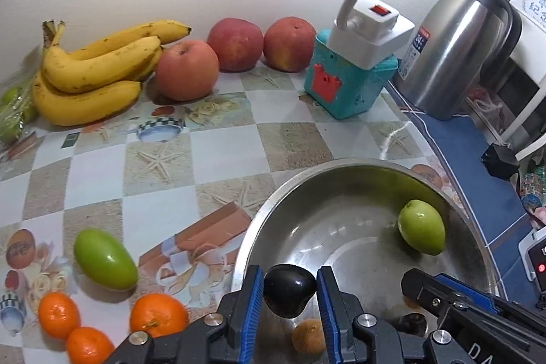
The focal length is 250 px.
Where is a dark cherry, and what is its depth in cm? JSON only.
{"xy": [288, 294], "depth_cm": 11.7}
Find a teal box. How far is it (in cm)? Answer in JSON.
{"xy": [350, 82], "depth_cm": 22.7}
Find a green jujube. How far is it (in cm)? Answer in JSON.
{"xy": [104, 265], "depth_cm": 12.8}
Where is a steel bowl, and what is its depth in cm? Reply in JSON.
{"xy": [266, 212], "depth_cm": 16.6}
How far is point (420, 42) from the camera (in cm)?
27.8
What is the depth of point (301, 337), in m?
0.14
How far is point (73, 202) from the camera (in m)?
0.17
